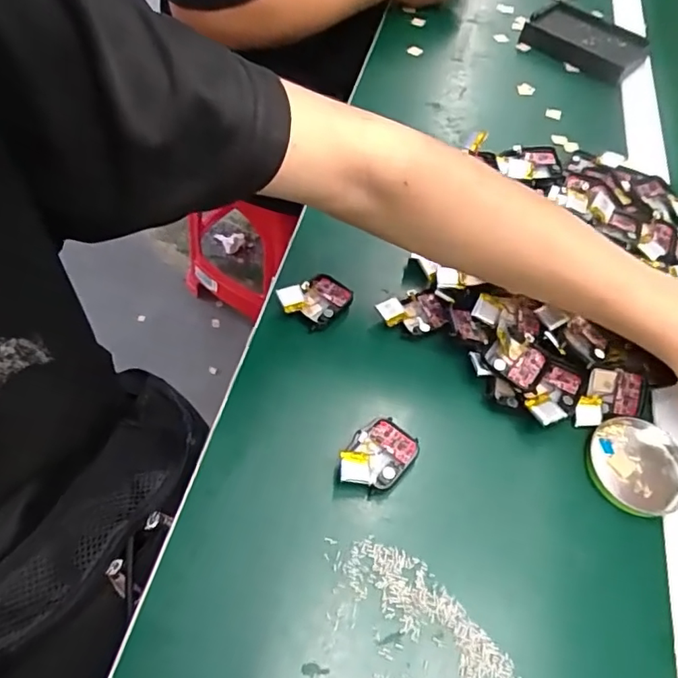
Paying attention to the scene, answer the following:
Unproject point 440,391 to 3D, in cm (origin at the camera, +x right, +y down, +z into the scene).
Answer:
(7.3, 3.7, 38.7)

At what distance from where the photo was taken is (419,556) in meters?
0.324

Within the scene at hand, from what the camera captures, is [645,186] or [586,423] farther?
[645,186]

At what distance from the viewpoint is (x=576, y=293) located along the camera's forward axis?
332 millimetres

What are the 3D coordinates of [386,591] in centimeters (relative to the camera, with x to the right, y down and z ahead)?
(2.7, 14.5, 31.1)

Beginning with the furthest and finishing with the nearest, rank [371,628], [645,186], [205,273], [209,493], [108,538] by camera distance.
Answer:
[205,273], [645,186], [108,538], [209,493], [371,628]

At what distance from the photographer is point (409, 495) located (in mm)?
344

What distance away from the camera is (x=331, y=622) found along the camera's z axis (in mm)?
301

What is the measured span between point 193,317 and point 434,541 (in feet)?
3.390

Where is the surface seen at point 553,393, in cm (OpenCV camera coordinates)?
(14.9, 3.8, 37.5)

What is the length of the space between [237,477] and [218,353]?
0.924m

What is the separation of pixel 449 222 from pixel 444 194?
0.059 feet

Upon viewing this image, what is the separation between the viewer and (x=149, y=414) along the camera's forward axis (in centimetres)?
48.6

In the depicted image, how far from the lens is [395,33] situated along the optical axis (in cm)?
66.0

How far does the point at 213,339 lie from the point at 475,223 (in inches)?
39.46

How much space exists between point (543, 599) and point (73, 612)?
297 millimetres

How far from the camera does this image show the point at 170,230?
134.6cm

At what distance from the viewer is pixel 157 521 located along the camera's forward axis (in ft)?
1.254

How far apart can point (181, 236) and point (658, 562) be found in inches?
48.66

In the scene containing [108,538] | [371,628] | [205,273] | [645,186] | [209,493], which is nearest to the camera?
[371,628]

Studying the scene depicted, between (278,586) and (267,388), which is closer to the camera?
(278,586)

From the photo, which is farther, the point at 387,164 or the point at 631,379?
the point at 631,379

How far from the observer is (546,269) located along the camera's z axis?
329 mm
